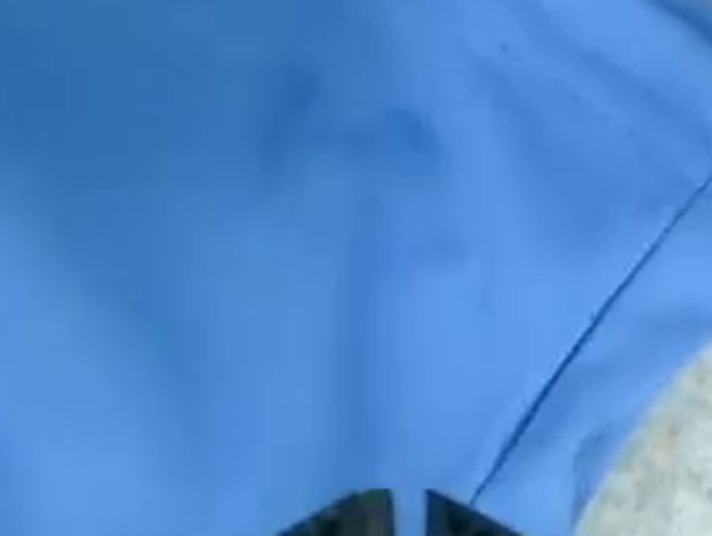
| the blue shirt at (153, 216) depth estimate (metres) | 0.204 |
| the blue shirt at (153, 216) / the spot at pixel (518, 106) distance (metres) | 0.064 |
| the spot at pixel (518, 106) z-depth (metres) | 0.190 |
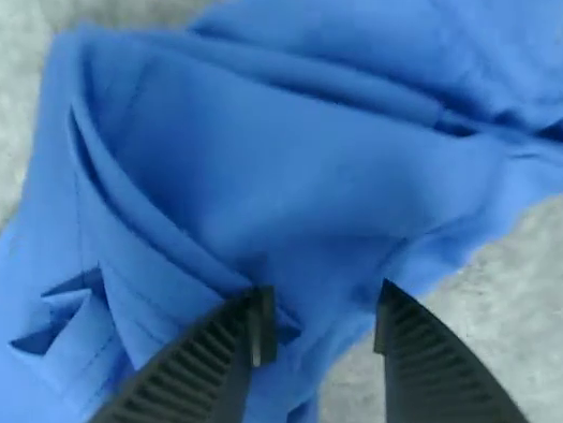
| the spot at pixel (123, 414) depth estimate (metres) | 0.083 |
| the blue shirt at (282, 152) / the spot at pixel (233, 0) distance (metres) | 0.038 |
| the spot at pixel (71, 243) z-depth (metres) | 0.130 |
